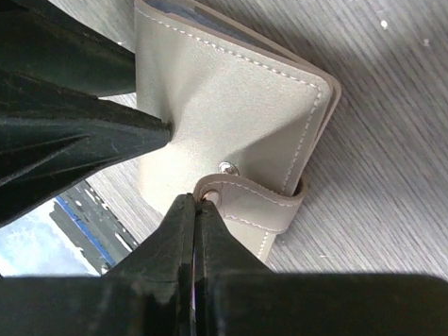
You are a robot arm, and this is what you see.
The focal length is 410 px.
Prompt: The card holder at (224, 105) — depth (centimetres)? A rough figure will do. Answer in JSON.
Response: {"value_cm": 14}

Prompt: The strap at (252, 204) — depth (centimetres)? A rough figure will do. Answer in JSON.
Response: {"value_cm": 15}

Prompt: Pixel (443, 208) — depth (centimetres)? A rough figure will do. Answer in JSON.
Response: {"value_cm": 13}

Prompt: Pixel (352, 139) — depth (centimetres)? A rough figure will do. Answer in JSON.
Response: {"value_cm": 14}

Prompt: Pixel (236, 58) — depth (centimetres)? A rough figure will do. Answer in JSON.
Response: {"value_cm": 13}

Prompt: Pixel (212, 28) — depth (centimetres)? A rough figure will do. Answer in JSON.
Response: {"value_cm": 13}

